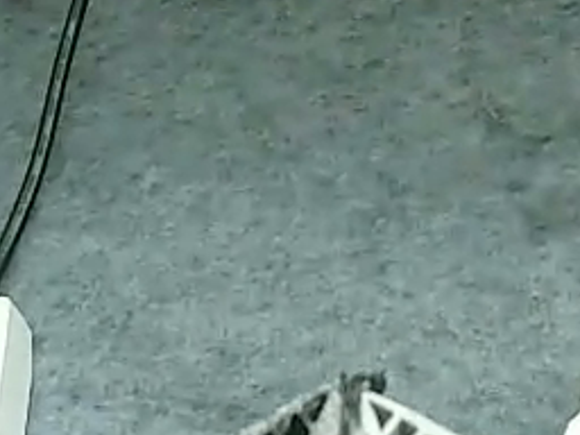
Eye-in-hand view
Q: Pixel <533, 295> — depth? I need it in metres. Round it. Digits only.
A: 0.27
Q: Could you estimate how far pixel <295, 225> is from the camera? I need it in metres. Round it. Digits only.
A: 0.30
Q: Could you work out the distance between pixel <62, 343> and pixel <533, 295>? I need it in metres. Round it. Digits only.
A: 0.13
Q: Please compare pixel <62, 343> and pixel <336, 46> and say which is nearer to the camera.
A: pixel <62, 343>
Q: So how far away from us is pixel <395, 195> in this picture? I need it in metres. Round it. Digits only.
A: 0.30
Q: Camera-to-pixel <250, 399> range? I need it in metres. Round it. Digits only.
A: 0.26
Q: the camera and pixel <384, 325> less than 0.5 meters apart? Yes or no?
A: Yes
